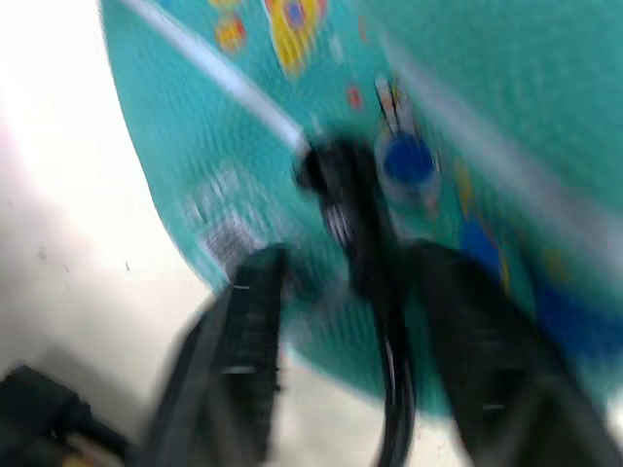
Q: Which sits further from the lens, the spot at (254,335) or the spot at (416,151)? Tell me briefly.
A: The spot at (416,151), it's more distant.
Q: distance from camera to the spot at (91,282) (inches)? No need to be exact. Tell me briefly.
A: 6 inches, roughly.
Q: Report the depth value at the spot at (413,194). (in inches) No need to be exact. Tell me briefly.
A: About 4 inches.
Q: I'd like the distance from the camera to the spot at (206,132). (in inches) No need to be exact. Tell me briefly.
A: 4 inches, roughly.
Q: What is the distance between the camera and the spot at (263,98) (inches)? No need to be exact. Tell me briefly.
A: 4 inches.
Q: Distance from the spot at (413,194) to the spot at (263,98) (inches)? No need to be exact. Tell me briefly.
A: Straight line: 2 inches.
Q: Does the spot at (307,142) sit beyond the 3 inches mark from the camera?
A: Yes.
